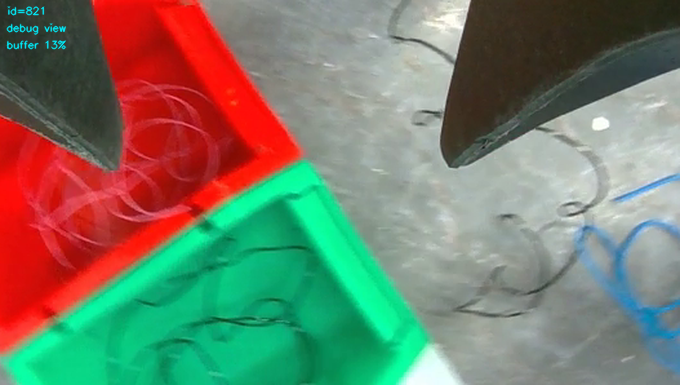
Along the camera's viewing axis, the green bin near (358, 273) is 29.3cm out.
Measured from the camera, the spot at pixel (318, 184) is 29.9cm away.
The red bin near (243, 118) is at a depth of 28.9cm.
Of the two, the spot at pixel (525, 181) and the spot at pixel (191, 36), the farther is the spot at pixel (525, 181).
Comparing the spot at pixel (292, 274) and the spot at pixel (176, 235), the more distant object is the spot at pixel (292, 274).
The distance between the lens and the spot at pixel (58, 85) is 10.3cm.
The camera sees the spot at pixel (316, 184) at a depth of 29.8cm.
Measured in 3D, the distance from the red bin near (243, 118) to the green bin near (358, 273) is 10.1cm.
